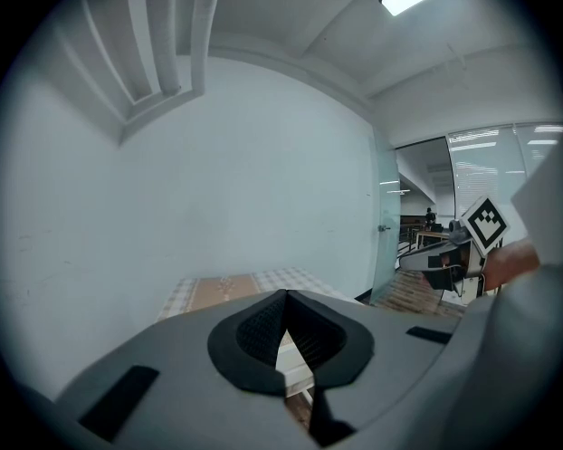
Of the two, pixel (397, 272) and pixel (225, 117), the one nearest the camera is pixel (225, 117).
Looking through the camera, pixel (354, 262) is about 56.1 in away.
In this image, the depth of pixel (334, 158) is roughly 48.6 in.
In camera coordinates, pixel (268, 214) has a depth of 37.8 in.
